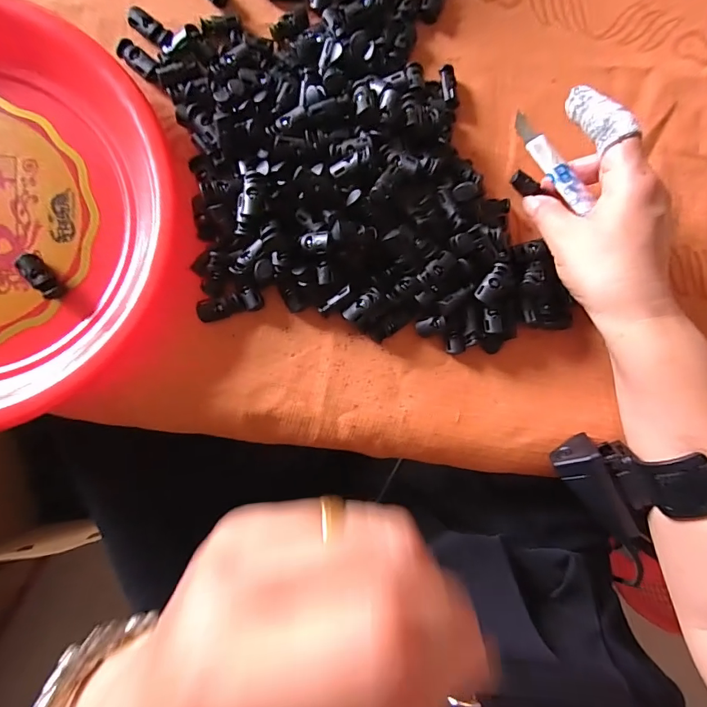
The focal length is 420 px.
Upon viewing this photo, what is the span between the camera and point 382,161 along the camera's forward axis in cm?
26.8

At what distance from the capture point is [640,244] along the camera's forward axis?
9.27 inches

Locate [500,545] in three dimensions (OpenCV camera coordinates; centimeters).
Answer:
(11.0, 14.3, 30.0)

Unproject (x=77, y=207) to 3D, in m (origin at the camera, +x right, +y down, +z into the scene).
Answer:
(-0.174, -0.091, 0.284)

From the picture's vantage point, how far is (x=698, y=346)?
0.230 metres

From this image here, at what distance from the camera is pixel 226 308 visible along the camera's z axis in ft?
0.912

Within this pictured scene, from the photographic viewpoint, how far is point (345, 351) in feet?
0.944

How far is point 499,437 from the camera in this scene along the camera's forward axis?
0.948 ft

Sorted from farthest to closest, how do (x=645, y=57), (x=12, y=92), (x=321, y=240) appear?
(x=645, y=57), (x=12, y=92), (x=321, y=240)

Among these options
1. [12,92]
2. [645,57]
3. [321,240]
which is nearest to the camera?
[321,240]

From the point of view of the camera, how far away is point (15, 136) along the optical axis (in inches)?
11.25

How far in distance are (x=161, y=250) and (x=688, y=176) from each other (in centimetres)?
38.4

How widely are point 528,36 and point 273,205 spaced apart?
23.6 cm

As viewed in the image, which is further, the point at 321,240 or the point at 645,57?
the point at 645,57

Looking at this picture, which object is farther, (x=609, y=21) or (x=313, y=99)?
(x=609, y=21)

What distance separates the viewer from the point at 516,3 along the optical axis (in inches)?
13.01

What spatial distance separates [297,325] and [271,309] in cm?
2.0

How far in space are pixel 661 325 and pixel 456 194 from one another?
0.141 meters

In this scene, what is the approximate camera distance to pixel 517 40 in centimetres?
32.6

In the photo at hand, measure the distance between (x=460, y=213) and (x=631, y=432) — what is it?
17.6 cm

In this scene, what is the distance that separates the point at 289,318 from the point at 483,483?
20.4cm

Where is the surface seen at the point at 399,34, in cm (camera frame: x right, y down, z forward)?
(3.3, -22.0, 31.0)
